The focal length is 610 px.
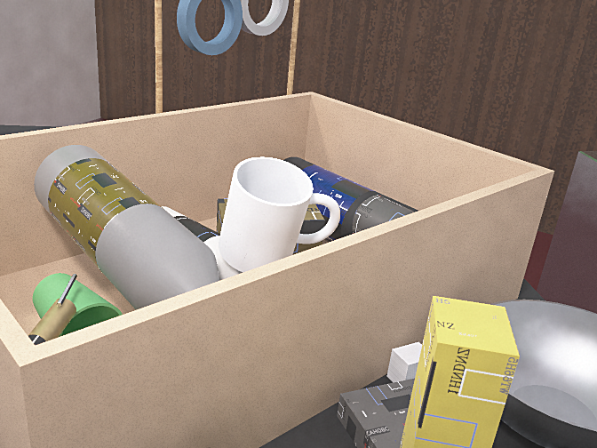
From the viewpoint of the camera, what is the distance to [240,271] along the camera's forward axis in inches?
23.03

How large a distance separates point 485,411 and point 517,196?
368 millimetres

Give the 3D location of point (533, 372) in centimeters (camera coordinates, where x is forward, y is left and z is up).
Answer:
(63.3, -23.8, -15.0)

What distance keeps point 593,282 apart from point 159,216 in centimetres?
166.6

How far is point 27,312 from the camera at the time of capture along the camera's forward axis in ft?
2.120

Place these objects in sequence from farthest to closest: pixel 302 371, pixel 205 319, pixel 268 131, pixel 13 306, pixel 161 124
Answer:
1. pixel 268 131
2. pixel 161 124
3. pixel 13 306
4. pixel 302 371
5. pixel 205 319

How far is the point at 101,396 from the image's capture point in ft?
1.222

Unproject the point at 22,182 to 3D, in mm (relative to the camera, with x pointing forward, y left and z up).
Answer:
(682, 317, 48)

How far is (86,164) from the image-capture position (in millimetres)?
637

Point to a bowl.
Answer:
(581,379)

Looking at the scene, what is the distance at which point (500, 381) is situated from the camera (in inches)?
13.36

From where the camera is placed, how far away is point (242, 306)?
0.430 m

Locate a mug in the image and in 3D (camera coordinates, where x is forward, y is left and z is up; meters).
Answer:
(267, 222), at (0.535, 0.027, 0.001)

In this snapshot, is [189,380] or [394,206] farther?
[394,206]

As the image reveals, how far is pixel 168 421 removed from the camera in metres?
0.423

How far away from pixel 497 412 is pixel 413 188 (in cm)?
51.9

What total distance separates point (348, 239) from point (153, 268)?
0.169m

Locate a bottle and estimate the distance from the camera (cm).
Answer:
[122,228], 55.6 cm

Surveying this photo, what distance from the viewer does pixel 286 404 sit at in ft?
1.694

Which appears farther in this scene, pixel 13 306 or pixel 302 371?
pixel 13 306
